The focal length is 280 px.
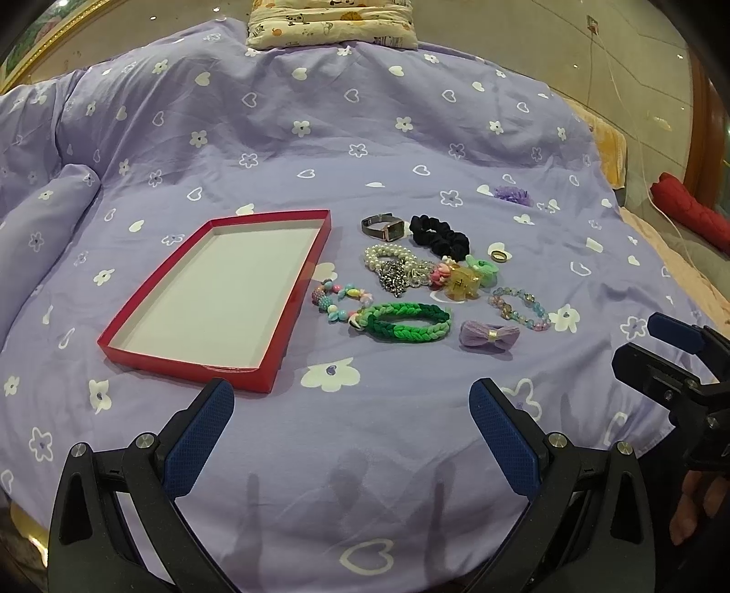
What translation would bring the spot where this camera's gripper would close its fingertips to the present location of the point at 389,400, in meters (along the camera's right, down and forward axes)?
(0.025, 0.032, 0.047)

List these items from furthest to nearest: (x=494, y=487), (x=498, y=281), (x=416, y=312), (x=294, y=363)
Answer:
(x=498, y=281), (x=416, y=312), (x=294, y=363), (x=494, y=487)

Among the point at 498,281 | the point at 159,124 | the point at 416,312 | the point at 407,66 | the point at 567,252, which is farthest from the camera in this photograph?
the point at 407,66

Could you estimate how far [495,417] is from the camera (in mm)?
82

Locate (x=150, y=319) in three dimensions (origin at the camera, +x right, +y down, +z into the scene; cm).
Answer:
(-23.6, 2.3, 26.9)

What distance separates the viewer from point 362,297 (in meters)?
0.28

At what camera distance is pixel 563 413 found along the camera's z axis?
0.16m

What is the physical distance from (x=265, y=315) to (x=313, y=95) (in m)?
0.55

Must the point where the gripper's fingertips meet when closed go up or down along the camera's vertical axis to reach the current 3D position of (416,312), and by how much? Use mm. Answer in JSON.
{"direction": "up", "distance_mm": 24}

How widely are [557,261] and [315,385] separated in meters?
0.38

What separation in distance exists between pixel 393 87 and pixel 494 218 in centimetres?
41.8

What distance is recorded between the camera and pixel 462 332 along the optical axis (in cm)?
21.5

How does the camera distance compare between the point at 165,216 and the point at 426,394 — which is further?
the point at 165,216

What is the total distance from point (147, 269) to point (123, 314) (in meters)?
0.12

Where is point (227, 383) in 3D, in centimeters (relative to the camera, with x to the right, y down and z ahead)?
(-5.0, 3.4, 10.1)

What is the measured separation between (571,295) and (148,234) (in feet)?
2.17

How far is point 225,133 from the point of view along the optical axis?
1.655 ft

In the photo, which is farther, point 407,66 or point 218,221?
point 407,66

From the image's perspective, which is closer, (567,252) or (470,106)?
(567,252)

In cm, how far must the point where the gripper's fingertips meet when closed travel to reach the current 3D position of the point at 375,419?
5.6

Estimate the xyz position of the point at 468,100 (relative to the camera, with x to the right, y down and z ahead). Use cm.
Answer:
(29.8, -50.9, 54.0)

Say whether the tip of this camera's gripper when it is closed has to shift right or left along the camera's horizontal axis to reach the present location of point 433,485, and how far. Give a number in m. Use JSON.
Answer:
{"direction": "right", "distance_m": 0.048}

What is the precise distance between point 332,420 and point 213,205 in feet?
1.57

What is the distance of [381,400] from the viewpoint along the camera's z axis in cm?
17.7

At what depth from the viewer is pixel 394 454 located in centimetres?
14.9

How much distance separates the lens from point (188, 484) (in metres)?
0.06

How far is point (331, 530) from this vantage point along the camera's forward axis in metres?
0.12
